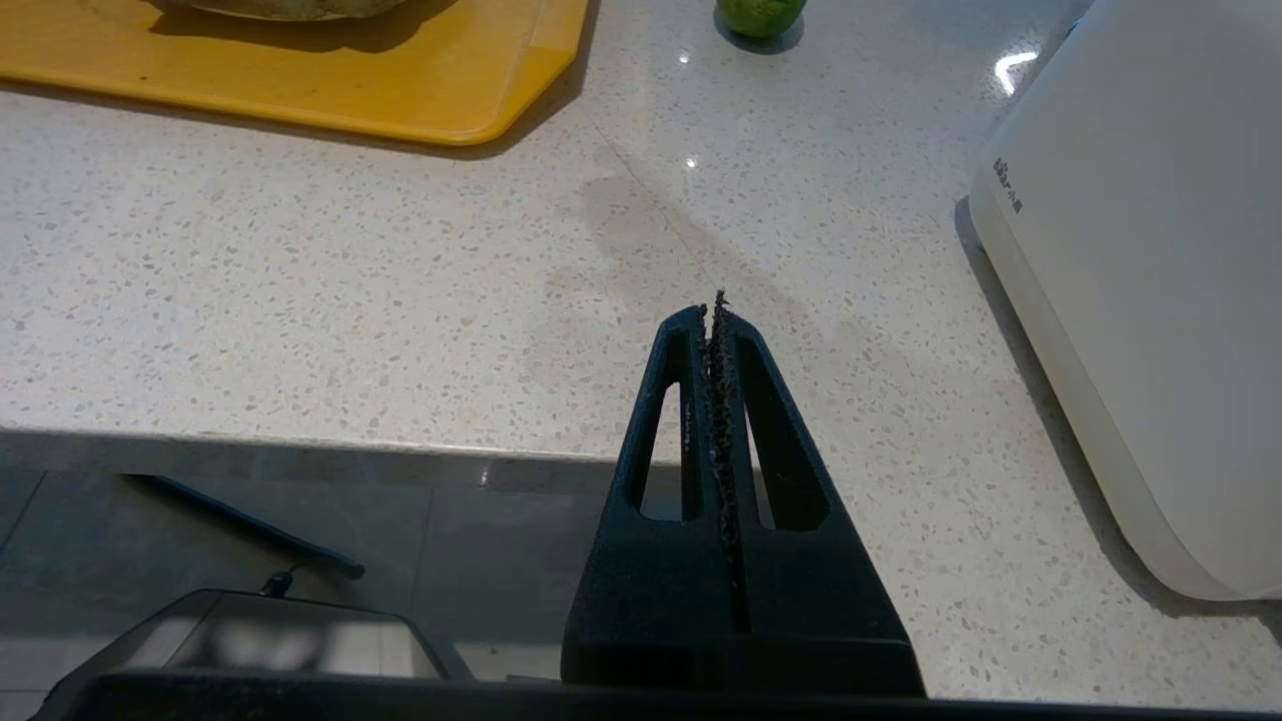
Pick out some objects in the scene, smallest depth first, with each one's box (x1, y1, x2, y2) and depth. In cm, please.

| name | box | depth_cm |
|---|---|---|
| white plastic appliance | [970, 0, 1282, 600] | 24.9 |
| yellow tray | [0, 0, 588, 145] | 38.2 |

